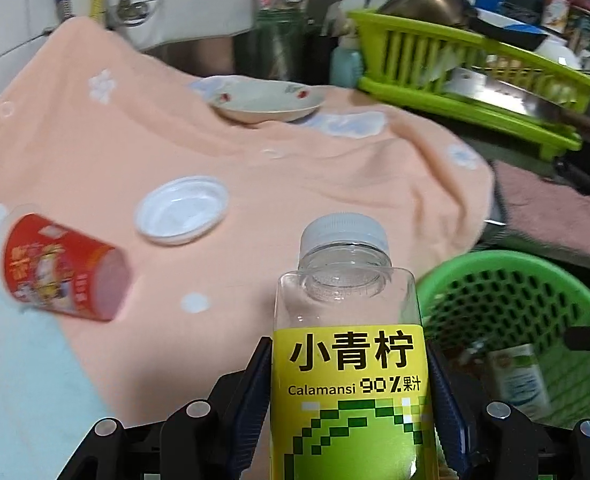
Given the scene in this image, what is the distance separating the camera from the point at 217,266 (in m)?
0.267

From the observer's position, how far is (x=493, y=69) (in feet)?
1.233

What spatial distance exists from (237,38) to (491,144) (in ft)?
1.650

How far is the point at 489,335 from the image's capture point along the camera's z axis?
0.384 metres

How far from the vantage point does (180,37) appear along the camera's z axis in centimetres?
57.5

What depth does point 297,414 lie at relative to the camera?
0.290 feet

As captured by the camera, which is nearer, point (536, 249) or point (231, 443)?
point (231, 443)

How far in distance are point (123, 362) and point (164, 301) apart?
59 millimetres

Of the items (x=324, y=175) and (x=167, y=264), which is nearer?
(x=167, y=264)

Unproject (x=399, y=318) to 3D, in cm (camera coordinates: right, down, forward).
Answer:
(3.4, 2.6, 10.3)

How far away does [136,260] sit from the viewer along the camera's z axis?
0.274m

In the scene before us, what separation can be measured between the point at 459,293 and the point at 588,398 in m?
0.210

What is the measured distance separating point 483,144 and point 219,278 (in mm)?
446

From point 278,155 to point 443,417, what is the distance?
35.1cm

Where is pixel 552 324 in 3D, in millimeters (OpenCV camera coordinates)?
(315, 102, 307)

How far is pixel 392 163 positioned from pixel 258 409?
29.7 cm

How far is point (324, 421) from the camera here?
0.086 m

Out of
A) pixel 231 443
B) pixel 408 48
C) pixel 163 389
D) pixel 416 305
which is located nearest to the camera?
pixel 231 443

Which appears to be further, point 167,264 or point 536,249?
point 536,249

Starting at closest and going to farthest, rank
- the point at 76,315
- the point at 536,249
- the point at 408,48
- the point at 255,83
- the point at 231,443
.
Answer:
1. the point at 231,443
2. the point at 76,315
3. the point at 536,249
4. the point at 408,48
5. the point at 255,83

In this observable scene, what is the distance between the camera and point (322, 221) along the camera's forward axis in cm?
13.3

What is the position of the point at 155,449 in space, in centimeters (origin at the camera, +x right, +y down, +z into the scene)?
(-4.0, 5.3, 6.9)

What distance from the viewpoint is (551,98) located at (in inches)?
14.07
